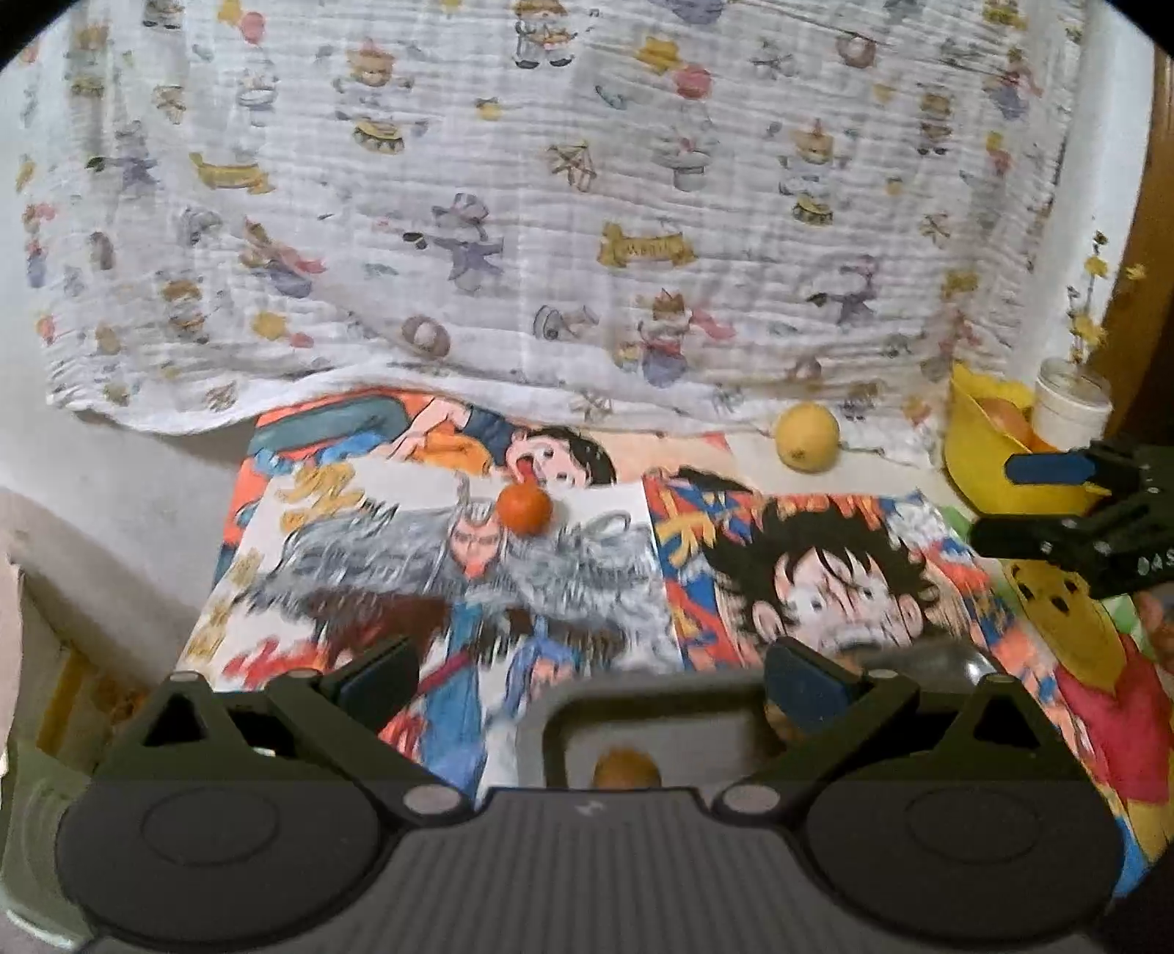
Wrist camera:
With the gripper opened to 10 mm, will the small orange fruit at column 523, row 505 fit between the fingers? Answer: no
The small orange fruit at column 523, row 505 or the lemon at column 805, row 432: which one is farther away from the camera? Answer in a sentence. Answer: The lemon is farther.
